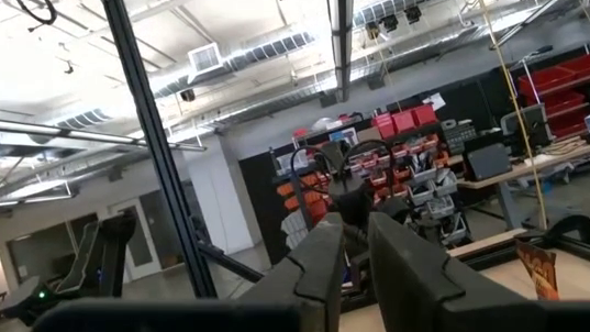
<question>Please report the distance between the lens and the spot at pixel (365, 125). In metres, please.</question>
<answer>2.41 meters</answer>
<question>Depth to the spot at pixel (7, 79), please. In metres, please.</question>
<answer>3.16 meters</answer>
<question>How far does the camera sit from the spot at pixel (509, 224)? In metres, please.</question>
<answer>2.52 meters</answer>
